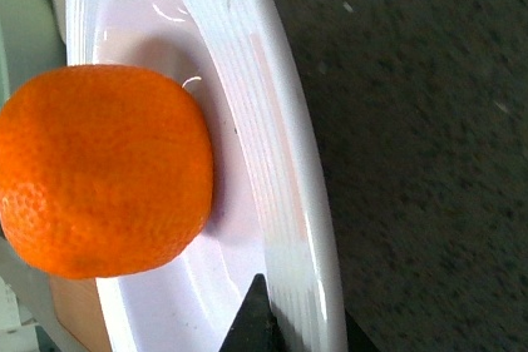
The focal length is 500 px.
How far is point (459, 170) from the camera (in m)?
0.128
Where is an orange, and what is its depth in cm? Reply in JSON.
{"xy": [102, 153], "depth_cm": 13.4}
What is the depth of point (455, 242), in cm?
13.3
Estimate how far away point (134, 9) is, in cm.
16.9
